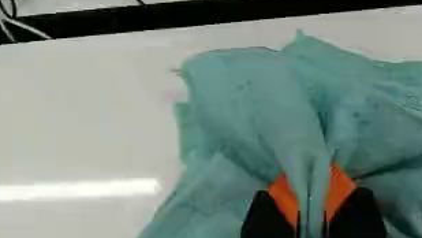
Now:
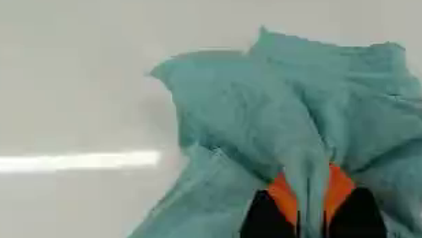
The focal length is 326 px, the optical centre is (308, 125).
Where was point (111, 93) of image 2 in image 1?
[80, 208]
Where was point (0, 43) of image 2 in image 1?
out of view
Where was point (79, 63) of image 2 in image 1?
[47, 167]
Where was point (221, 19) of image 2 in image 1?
hidden
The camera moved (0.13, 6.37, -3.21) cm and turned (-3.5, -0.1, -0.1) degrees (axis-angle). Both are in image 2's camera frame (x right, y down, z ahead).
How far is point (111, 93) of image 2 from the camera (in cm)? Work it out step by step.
Match in image 1: (80, 208)
Lens distortion: small
Without the rotation = (80, 208) rotated by (3.5, 0.1, 0.1) degrees = (84, 187)
Parallax in y = 187 - 93 = 94 px
Pixels from centre = 187 - 125 = 62 px
Depth = (focal length × move down - pixels from centre × move ahead) / parallax = (326 × 6.37 - 62 × (-3.21)) / 94 = (2076.62 - (-199.02)) / 94 = 2275.64 / 94 = 24.2 cm
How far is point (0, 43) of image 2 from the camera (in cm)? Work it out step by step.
Match in image 1: out of view, so can't triangulate
Estimated depth ≈ 26.8 cm
